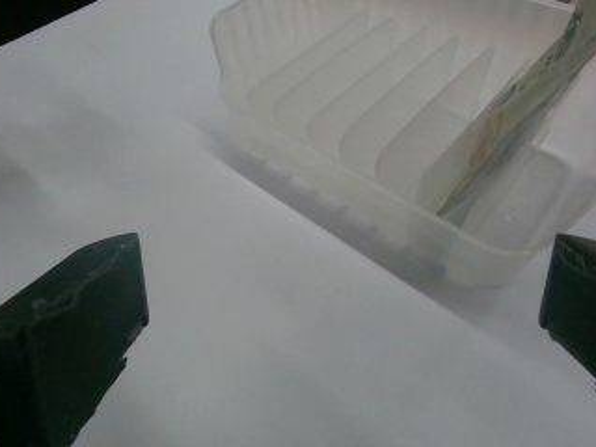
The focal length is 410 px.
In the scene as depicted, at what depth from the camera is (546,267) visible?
23.3 centimetres

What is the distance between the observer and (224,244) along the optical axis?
267 millimetres

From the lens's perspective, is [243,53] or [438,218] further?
[243,53]

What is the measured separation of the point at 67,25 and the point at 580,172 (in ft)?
1.695

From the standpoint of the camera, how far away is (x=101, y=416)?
8.43 inches

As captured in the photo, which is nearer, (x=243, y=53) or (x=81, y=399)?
(x=81, y=399)

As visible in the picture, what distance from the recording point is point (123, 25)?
0.441 metres

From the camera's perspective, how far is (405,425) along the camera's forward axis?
0.642 ft

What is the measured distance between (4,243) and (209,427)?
20.1 centimetres

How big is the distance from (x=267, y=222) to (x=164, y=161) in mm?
105

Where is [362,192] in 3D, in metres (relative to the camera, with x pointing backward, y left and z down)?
(-0.237, -0.038, -0.018)

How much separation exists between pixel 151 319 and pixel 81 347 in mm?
188

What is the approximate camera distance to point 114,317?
7.4cm

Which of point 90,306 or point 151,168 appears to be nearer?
point 90,306

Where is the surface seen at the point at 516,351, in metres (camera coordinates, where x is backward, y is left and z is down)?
(-0.209, -0.115, 0.067)

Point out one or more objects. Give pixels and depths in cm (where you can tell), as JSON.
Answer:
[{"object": "packet", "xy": [507, 110], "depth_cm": 18.4}, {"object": "container", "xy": [351, 121]}]

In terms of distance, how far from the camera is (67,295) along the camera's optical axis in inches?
2.50

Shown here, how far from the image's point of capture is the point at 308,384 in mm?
212
